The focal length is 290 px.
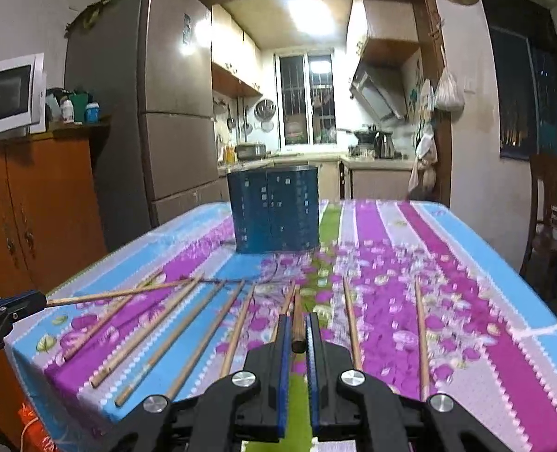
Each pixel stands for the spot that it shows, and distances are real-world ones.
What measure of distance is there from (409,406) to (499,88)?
1992mm

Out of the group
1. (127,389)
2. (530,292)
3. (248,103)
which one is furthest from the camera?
(248,103)

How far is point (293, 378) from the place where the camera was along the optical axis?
0.211 metres

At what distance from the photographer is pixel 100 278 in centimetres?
44.1

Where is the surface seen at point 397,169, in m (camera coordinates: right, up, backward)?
(0.764, 0.382, -1.720)

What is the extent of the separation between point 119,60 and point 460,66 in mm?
1736

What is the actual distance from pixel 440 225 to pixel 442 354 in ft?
1.423

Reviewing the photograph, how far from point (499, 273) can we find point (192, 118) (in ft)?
4.356

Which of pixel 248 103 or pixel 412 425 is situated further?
pixel 248 103

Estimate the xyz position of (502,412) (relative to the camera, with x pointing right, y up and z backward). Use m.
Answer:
(0.166, -0.135, -0.128)

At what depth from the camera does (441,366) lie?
0.193m

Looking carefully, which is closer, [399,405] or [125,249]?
[399,405]

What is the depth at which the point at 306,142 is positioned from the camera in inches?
146.17

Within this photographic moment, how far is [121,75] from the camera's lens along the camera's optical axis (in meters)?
0.934

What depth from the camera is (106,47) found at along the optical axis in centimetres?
91.9

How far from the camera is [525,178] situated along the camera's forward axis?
1.301 m

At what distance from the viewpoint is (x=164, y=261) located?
494mm
